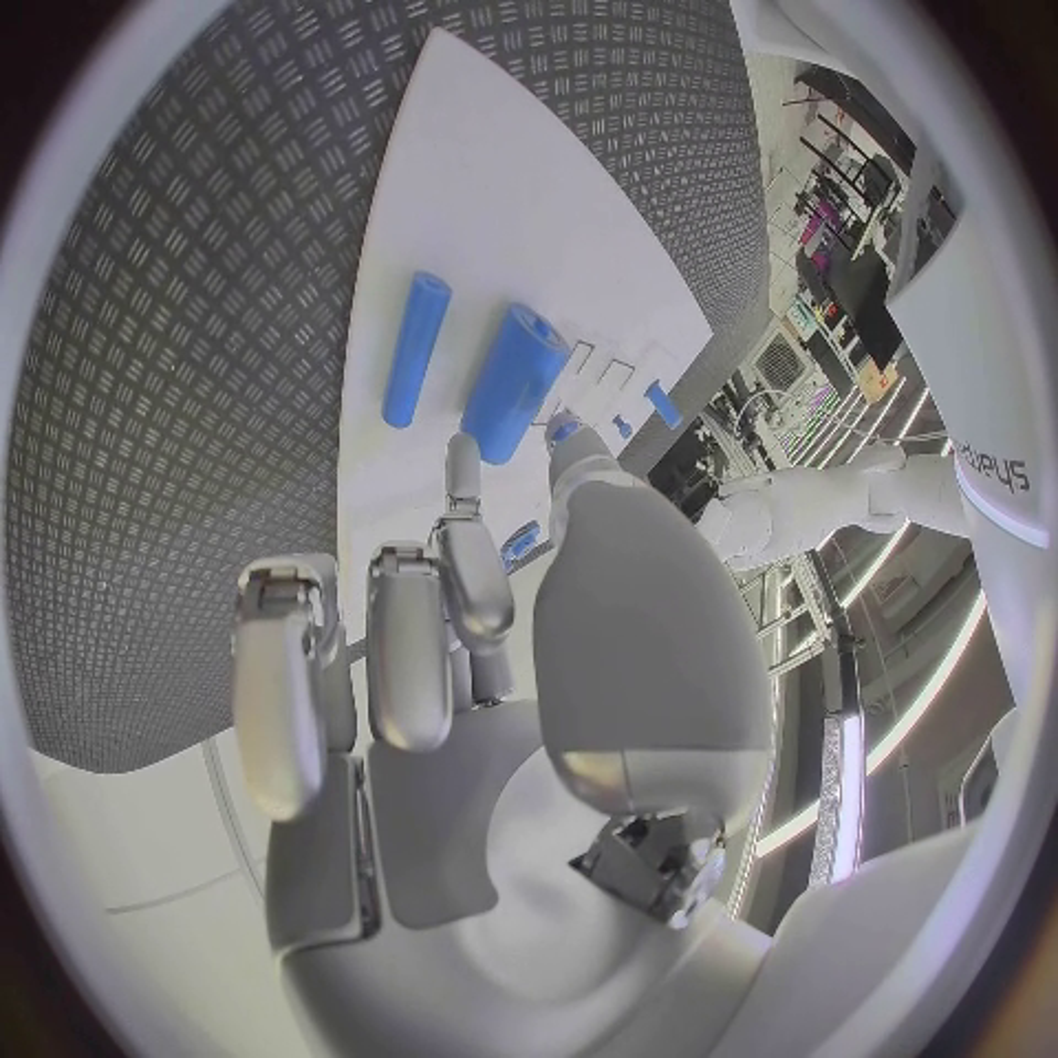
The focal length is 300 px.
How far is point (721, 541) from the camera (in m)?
0.36
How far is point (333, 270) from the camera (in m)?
0.07
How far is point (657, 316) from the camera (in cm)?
20.0
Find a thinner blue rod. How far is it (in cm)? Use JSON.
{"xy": [415, 344], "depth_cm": 9.4}
